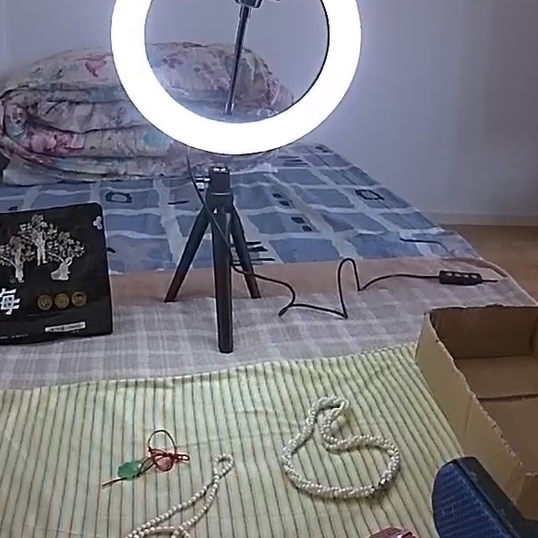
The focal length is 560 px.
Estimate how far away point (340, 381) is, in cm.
55.4
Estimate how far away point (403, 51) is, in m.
1.724
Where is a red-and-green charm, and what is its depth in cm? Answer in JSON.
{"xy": [147, 463], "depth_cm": 45.1}
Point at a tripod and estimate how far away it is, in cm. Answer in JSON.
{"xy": [222, 218], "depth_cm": 62.4}
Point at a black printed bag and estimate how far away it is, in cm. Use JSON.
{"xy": [7, 276], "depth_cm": 60.2}
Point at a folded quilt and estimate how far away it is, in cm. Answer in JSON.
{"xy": [88, 118], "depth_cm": 125.9}
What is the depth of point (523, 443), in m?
0.443
